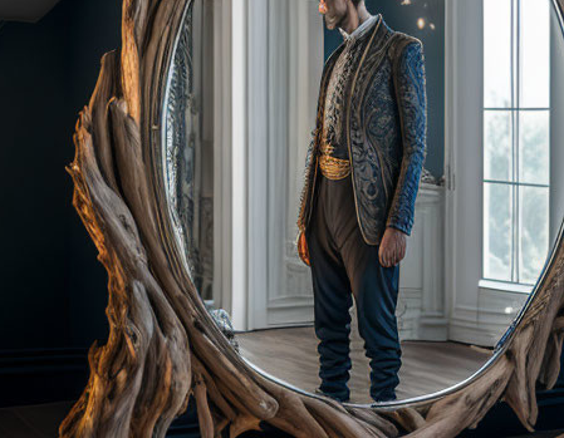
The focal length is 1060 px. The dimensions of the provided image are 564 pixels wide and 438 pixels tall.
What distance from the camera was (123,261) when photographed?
245 centimetres

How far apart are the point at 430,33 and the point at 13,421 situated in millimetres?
1439

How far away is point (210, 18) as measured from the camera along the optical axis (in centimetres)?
253

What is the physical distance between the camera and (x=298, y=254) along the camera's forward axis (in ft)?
8.64

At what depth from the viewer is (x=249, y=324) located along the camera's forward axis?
260cm

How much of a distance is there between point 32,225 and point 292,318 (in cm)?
68

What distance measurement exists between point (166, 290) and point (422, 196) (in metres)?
0.71

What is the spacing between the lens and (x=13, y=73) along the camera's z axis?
257 centimetres

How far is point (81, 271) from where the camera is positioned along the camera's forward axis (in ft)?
8.62

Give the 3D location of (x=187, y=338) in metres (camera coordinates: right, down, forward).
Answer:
(-0.22, 0.28, 2.53)

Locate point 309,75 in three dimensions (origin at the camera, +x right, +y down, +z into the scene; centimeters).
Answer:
(7, -35, 261)

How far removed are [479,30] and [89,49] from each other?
3.32ft

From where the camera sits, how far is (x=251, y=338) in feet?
8.52

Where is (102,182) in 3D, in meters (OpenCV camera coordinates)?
(-0.41, -0.08, 2.44)

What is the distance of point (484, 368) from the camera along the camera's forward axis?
111 inches

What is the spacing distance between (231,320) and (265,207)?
284 mm

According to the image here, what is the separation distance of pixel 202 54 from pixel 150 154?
0.89 ft

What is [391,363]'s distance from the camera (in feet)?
8.93
